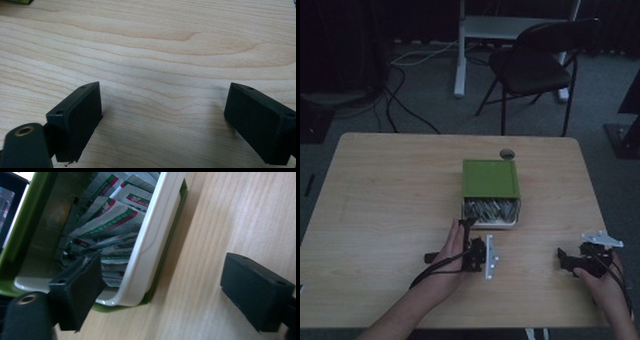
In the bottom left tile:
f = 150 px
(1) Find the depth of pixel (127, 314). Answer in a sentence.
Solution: Measured from the camera, pixel (127, 314) is 7.6in away.
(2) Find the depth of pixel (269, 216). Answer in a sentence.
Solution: Measured from the camera, pixel (269, 216) is 4.2in away.
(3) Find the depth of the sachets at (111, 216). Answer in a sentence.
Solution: Measured from the camera, the sachets at (111, 216) is 5.2in away.
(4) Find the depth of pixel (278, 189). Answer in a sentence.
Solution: Measured from the camera, pixel (278, 189) is 4.2in away.
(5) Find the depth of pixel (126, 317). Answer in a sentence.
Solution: Measured from the camera, pixel (126, 317) is 7.7in away.
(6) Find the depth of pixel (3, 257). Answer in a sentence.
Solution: Measured from the camera, pixel (3, 257) is 3.7in away.
